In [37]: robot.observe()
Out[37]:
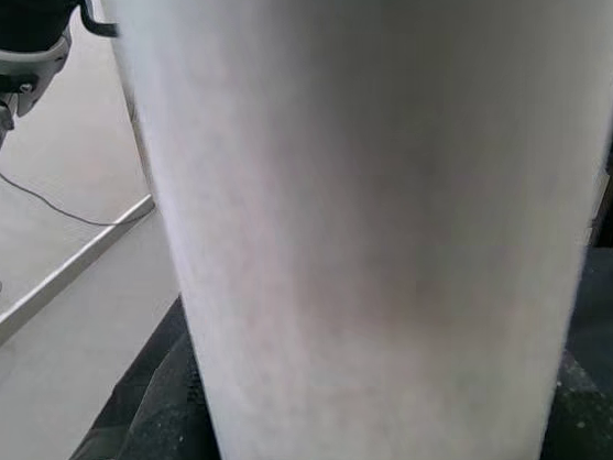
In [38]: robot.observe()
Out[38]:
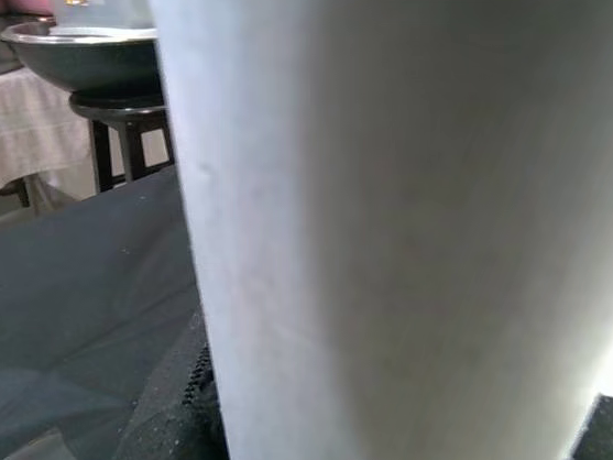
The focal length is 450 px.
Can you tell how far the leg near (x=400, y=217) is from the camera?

Approximately 1.8in

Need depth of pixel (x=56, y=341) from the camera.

Approximately 10.0in

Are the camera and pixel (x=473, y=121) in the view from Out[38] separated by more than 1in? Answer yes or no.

Yes

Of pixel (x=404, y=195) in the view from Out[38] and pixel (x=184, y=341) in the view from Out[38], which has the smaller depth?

Pixel (x=404, y=195) in the view from Out[38]

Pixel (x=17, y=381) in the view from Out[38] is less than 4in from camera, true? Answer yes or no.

No

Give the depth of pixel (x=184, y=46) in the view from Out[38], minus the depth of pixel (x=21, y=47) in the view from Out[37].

-7.5in

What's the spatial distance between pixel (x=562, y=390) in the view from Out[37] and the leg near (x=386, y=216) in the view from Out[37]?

Approximately 1.7in

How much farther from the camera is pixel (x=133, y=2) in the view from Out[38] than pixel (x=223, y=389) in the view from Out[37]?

20.8in

